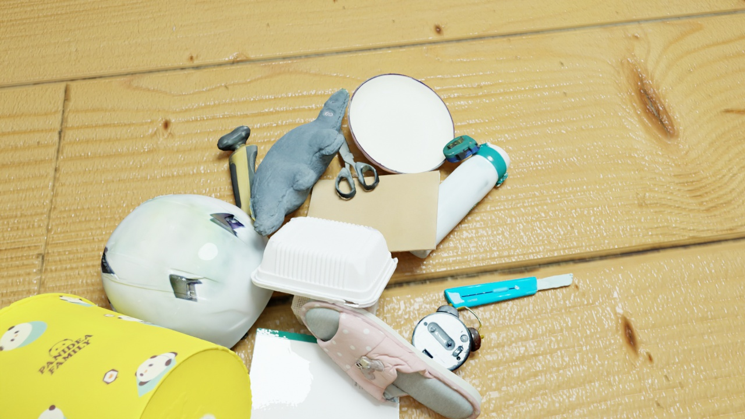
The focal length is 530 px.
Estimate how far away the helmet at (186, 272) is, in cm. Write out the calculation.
Opposite edges: (104, 290), (272, 291)
Actual span across the line of sight ≈ 23.6 cm
Apparent span = √((272 - 104)² + (291 - 290)²) = 168 px
Distance from the camera = focal length · actual span / apparent span = 530 · 23.6 / 168 = 74.5 cm
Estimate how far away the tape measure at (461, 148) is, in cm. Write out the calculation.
Opposite edges: (445, 157), (475, 141)
Actual span across the line of sight ≈ 5.7 cm
Apparent span = √((475 - 445)² + (157 - 141)²) = 34 px
Distance from the camera = focal length · actual span / apparent span = 530 · 5.7 / 34 = 88.9 cm
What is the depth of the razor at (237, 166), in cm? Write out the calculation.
Opposite edges: (226, 134), (252, 217)
Actual span across the line of sight ≈ 14.4 cm
Apparent span = √((252 - 226)² + (217 - 134)²) = 87 px
Distance from the camera = focal length · actual span / apparent span = 530 · 14.4 / 87 = 87.7 cm
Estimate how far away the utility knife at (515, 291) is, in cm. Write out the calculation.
Opposite edges: (446, 299), (572, 282)
Actual span across the line of sight ≈ 19.3 cm
Apparent span = √((572 - 446)² + (299 - 282)²) = 127 px
Distance from the camera = focal length · actual span / apparent span = 530 · 19.3 / 127 = 80.5 cm
